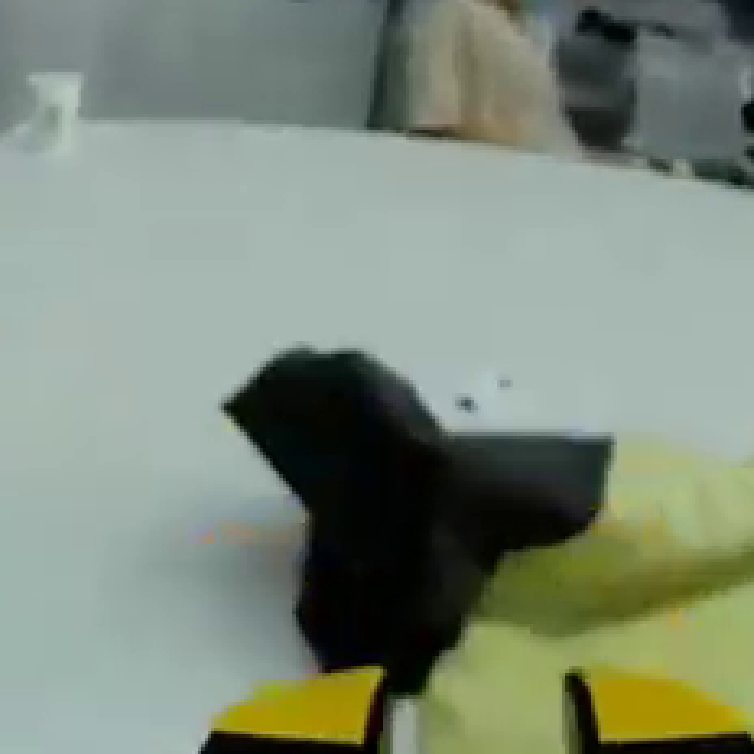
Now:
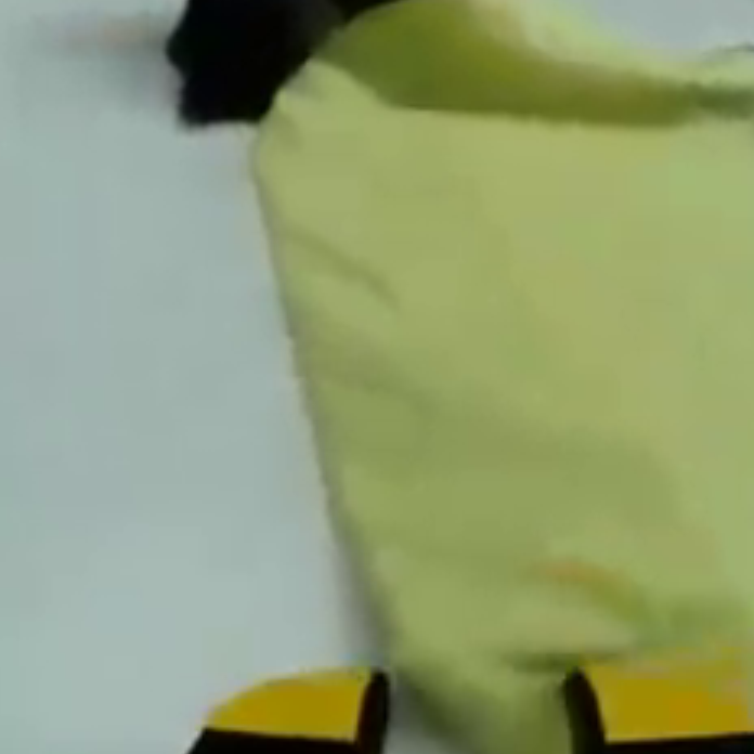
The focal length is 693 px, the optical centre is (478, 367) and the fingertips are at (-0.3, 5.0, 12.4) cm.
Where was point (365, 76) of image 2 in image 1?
[520, 619]
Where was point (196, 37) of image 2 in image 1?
[325, 625]
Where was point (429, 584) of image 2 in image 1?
out of view
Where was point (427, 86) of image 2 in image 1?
[588, 612]
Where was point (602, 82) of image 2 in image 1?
out of view
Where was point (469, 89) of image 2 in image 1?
[634, 597]
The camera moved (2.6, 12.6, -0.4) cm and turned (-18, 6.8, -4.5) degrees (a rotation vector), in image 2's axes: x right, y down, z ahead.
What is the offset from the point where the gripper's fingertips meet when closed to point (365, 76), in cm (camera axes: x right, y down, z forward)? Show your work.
In image 1: (520, 619)
Lens distortion: too large to triangulate
Depth: about 25.2 cm
Right of the camera: about -4.4 cm
Down from the camera: about -11.4 cm
From the fingertips = (right, down, depth) - fingertips = (-4.4, -11.4, 25.2) - (-0.3, 5.0, 12.4) = (-4.1, -16.4, 12.8) cm
Between the fingers? no
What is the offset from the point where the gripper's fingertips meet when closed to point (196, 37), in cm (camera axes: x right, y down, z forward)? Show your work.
In image 1: (325, 625)
Lens distortion: too large to triangulate
Depth: about 21.9 cm
Right of the camera: about -10.4 cm
Down from the camera: about -12.1 cm
From the fingertips = (right, down, depth) - fingertips = (-10.4, -12.1, 21.9) - (-0.3, 5.0, 12.4) = (-10.1, -17.1, 9.5) cm
Between the fingers? no
